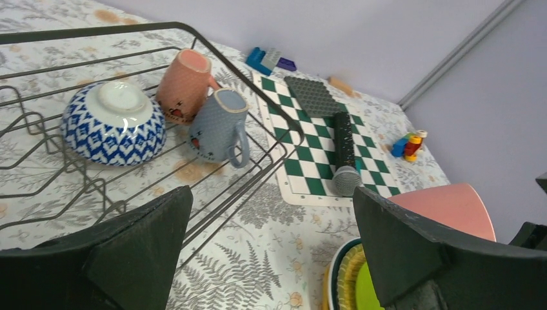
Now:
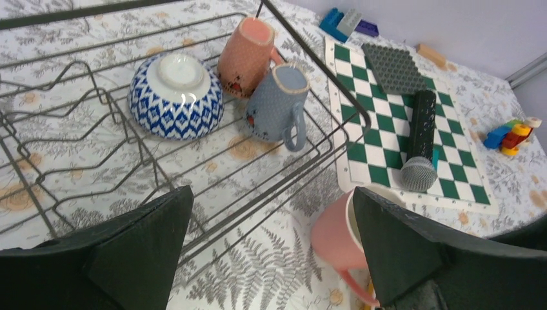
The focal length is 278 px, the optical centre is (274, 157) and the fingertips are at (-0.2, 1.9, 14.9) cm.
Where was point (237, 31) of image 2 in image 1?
[176, 61]
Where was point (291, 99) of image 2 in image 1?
[234, 117]
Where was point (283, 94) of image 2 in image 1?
[226, 114]
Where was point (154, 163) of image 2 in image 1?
[98, 190]
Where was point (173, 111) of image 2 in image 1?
[117, 135]
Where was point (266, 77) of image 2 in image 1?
[206, 101]
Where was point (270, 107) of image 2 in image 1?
[214, 127]
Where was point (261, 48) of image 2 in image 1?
[200, 75]
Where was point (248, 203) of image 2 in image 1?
[199, 222]
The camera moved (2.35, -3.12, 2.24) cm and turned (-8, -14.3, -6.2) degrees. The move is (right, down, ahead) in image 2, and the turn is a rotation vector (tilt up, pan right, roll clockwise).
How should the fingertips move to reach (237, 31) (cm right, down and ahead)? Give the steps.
In image 1: (176, 61)
Lens distortion: small
Corrected for the turn = (176, 61) rotated by (8, 14.3, 6.2) degrees = (258, 15)
Parallax in x = 258 − 237 = 21 px
Pixels from centre = 258 − 274 = -16 px
Depth = (focal length × move right − pixels from centre × move ahead) ÷ parallax = (278 × 2.35 − (-16) × 2.24) ÷ 21 = (653.3 − (-35.84)) ÷ 21 = 689.14 ÷ 21 = 32.8 cm
Right of the camera = (x − centre x) × depth ÷ focal length = (237 − 274) × 32.8 ÷ 278 = -4.4 cm
Down from the camera = (y − centre y) × depth ÷ focal length = (31 − 157) × 32.8 ÷ 278 = -14.9 cm
Offset = (right, down, depth) − fingertips = (-4.4, -14.9, 32.8) − (-0.2, 1.9, 14.9) = (-4.2, -16.8, 17.9) cm
Between the fingers? no
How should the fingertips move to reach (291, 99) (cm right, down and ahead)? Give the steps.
In image 1: (234, 117)
Lens distortion: small
Corrected for the turn = (234, 117) rotated by (8, 14.3, 6.2) degrees = (310, 76)
Parallax in y = 76 − 99 = -23 px
Pixels from centre = 76 − 157 = -81 px
Depth = (focal length × move down − pixels from centre × move ahead) ÷ parallax = (278 × (-3.12) − (-81) × 2.24) ÷ (-23) = (-867.36 − (-181.44)) ÷ (-23) = -685.92 ÷ (-23) = 29.8 cm
Right of the camera = (x − centre x) × depth ÷ focal length = (291 − 274) × 29.8 ÷ 278 = 1.8 cm
Down from the camera = (y − centre y) × depth ÷ focal length = (99 − 157) × 29.8 ÷ 278 = -6.2 cm
Offset = (right, down, depth) − fingertips = (1.8, -6.2, 29.8) − (-0.2, 1.9, 14.9) = (2.0, -8.1, 14.9) cm
Between the fingers? no
